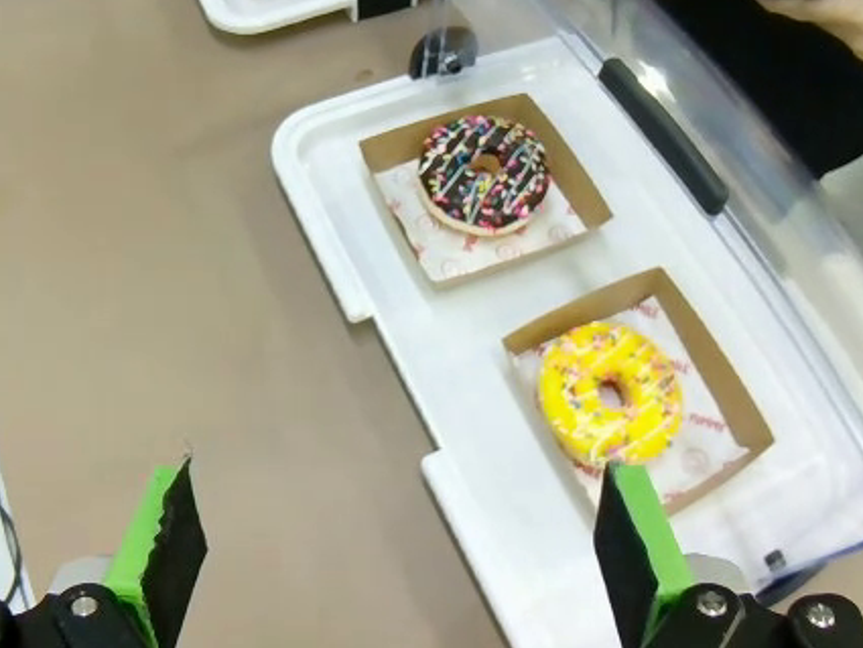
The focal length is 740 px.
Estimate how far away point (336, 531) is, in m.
0.421
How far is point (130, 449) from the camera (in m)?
0.442
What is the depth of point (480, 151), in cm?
51.2
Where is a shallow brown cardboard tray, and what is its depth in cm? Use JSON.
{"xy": [618, 297], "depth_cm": 47.0}
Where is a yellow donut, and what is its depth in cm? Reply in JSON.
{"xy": [632, 429], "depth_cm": 41.3}
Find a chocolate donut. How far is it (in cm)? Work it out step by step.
Location: (484, 165)
Opposite edges: (419, 175), (549, 175)
Apparent size = 549 - 419 = 130 px
True size ≈ 9.2 cm
Distance = focal length · true size / apparent size = 740 · 9.2 / 130 = 52.4 cm
